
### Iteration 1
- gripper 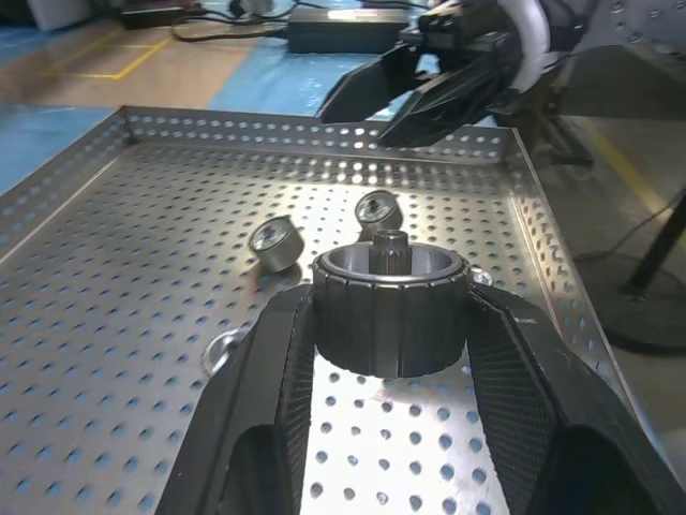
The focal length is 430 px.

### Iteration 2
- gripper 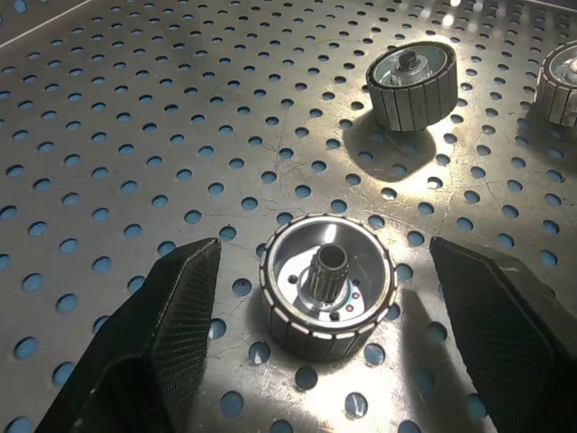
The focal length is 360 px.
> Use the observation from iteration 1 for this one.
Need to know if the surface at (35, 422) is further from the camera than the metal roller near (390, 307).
Yes.
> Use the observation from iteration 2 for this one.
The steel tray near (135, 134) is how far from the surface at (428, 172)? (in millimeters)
124
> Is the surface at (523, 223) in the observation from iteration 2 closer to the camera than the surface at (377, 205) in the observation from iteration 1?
Yes.
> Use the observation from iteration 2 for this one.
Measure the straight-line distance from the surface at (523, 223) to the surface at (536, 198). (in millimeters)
16
